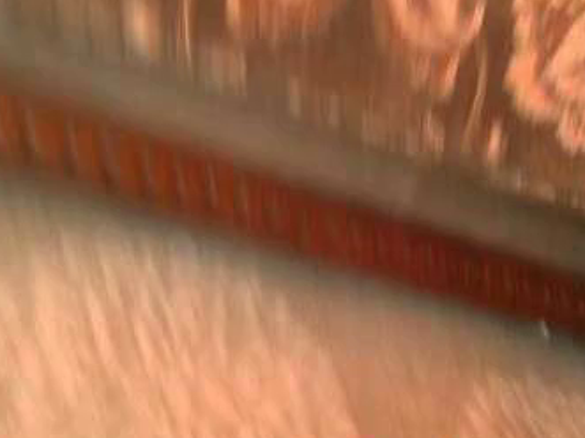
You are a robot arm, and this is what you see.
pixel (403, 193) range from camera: 31.4 inches.
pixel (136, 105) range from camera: 28.1 inches.
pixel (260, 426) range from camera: 27.3 inches.
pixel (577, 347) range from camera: 42.2 inches.
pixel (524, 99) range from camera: 26.1 inches.
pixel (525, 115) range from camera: 26.3 inches.
